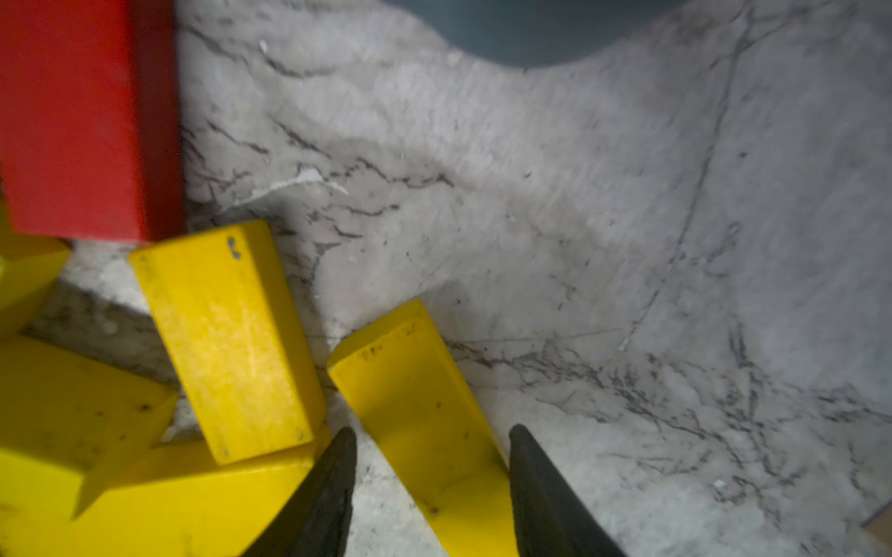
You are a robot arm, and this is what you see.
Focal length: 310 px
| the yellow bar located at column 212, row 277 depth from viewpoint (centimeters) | 7.7 |
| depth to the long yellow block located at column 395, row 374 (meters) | 0.088 |
